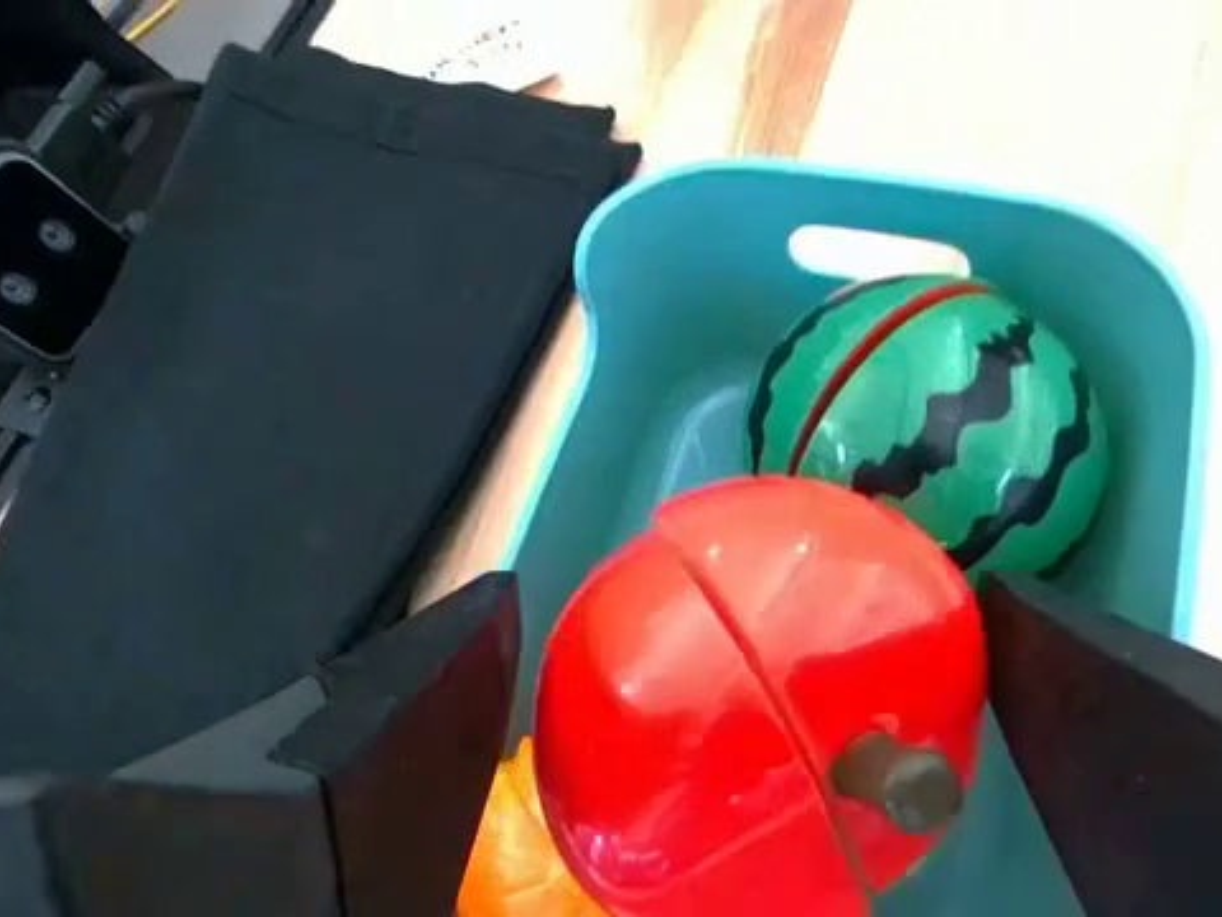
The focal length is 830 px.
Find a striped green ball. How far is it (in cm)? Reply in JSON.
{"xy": [925, 403], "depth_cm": 12.4}
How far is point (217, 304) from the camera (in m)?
0.211
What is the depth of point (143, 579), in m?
0.184
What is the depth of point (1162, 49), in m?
0.212
